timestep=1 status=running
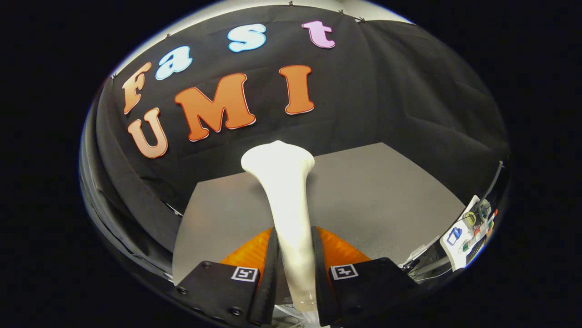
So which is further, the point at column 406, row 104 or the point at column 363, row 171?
point at column 406, row 104
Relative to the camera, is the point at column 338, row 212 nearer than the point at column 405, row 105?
yes
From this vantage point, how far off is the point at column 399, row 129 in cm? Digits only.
83.7
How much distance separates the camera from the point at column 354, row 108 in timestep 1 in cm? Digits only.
89.7
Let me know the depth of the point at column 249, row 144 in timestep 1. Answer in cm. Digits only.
80.1
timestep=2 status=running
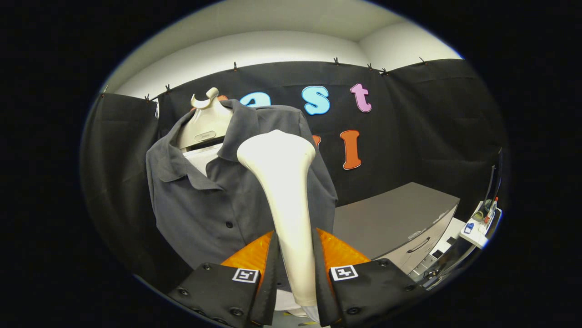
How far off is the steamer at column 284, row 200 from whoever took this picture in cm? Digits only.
12.6
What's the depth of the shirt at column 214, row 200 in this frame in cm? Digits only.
26.2
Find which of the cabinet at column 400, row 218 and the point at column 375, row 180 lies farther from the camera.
point at column 375, row 180
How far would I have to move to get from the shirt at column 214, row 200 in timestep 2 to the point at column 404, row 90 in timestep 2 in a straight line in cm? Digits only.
170.4
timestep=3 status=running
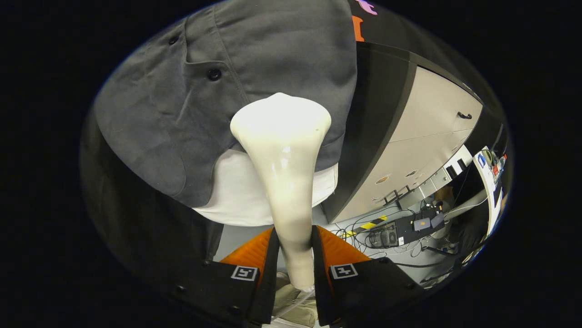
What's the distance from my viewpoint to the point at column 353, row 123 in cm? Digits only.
23.5
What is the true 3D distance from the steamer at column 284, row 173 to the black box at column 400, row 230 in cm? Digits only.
88.6
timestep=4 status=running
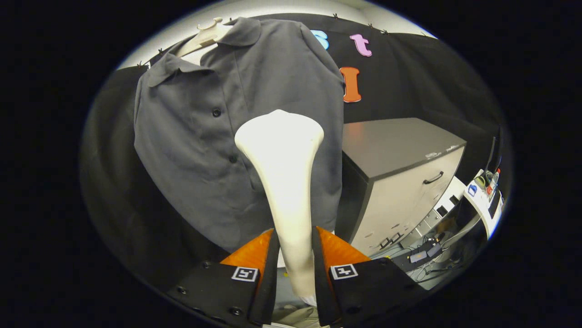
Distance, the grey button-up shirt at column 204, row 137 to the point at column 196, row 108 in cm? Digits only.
6.5
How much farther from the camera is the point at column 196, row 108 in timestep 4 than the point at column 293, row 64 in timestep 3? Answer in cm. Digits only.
7.7
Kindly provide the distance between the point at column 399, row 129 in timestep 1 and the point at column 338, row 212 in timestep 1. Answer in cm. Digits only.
100.7
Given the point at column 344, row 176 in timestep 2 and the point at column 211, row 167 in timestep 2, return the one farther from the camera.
point at column 344, row 176 in timestep 2
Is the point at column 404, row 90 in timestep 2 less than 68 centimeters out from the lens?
no
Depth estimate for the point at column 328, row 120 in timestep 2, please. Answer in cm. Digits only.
102.6
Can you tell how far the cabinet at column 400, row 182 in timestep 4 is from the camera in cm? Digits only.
28.2
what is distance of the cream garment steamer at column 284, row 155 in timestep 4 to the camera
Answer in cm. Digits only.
12.7
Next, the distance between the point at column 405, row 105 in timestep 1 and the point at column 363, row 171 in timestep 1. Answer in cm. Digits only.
88.4
